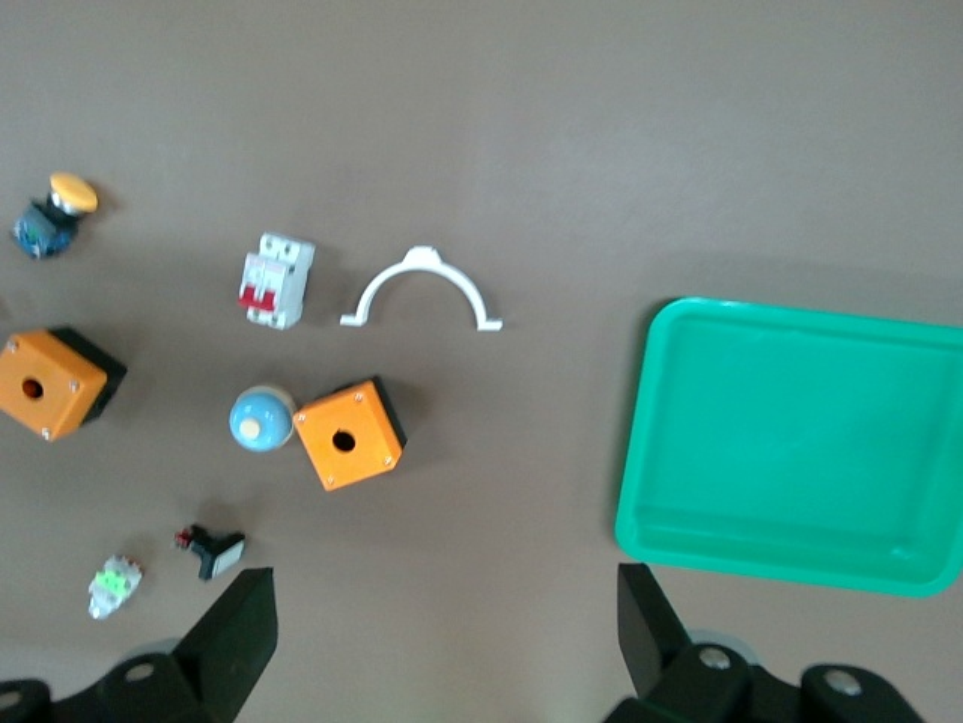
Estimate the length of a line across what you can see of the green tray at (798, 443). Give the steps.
Physical span ≈ 26.3 cm
Edges: (785, 579), (817, 312)
Span in the image = √((817 − 785)² + (579 − 312)²) = 269 px
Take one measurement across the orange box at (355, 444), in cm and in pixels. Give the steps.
Physical span ≈ 8.4 cm
Edges: (333, 393), (370, 477)
Span in the image = √((370 − 333)² + (477 − 393)²) = 92 px
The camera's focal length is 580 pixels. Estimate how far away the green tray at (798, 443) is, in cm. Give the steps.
Distance from the camera = focal length × physical span / span in the image = 580 × 26.3 / 269 = 56.7 cm
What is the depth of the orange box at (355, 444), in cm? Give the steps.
Distance from the camera = focal length × physical span / span in the image = 580 × 8.4 / 92 = 53.0 cm
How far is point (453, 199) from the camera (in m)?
0.537
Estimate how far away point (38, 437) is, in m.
0.620
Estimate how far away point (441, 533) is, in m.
0.615
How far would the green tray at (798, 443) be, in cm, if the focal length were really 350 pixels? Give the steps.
Distance from the camera = focal length × physical span / span in the image = 350 × 26.3 / 269 = 34.2 cm
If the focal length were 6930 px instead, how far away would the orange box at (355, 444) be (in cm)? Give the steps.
Distance from the camera = focal length × physical span / span in the image = 6930 × 8.4 / 92 = 632.7 cm
